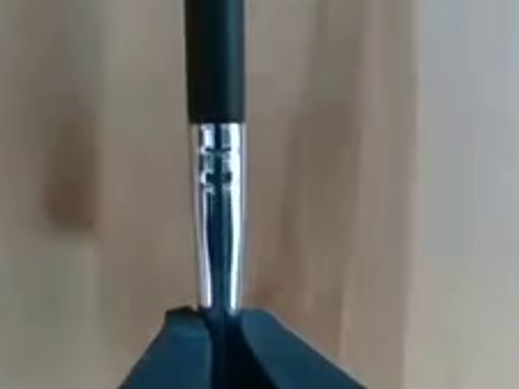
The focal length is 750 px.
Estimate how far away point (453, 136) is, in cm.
12.1
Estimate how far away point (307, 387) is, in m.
0.080
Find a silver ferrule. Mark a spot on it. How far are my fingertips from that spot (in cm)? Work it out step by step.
Where the fingertips would meet: pixel (235, 348), depth ~ 10.9 cm
Silver ferrule: pixel (216, 136), depth ~ 10.1 cm
Ahead = object depth - fingertip depth = 10.1 - 10.9 = -0.8 cm
Right of the fingertips ~ -0.3 cm
Down from the fingertips ~ -3.0 cm
Distance = sqrt(ahead**2 + right**2 + down**2) = sqrt((-0.8)**2 + (-0.3)**2 + (-3.0)**2) = 3.1 cm
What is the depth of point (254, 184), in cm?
11.5
